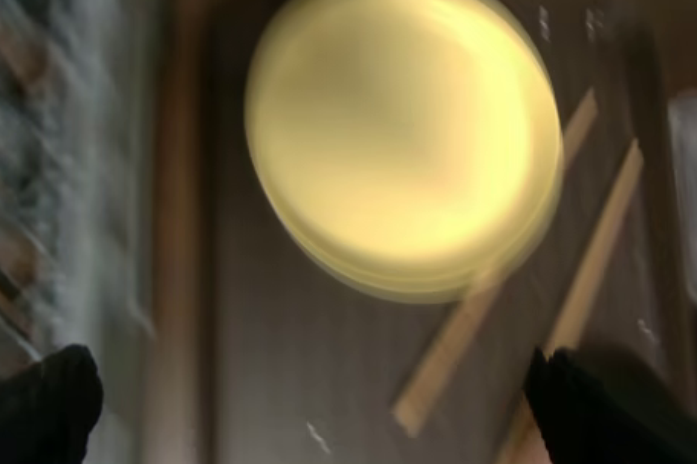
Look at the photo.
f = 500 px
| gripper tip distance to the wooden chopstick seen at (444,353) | 216 mm. |
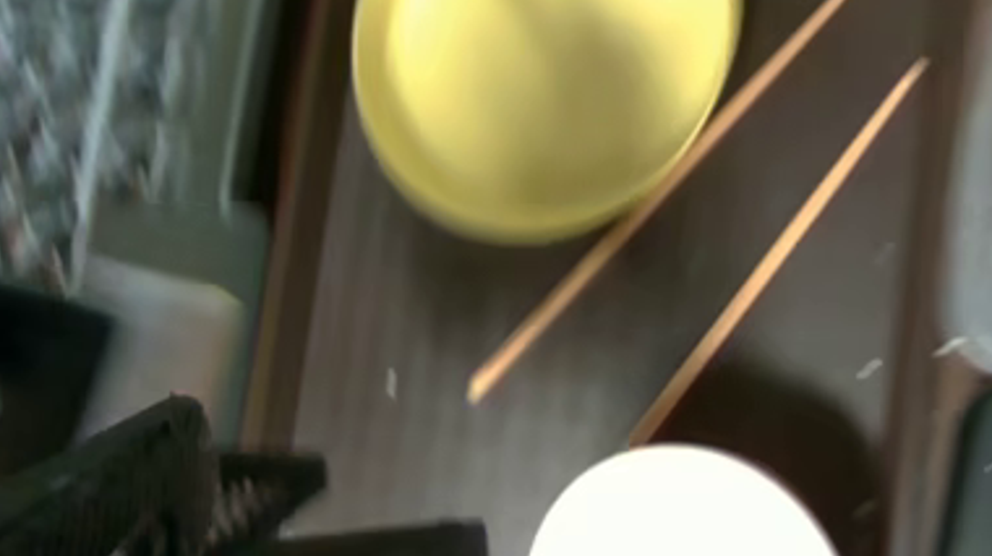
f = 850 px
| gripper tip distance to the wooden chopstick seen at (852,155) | 262 mm. |
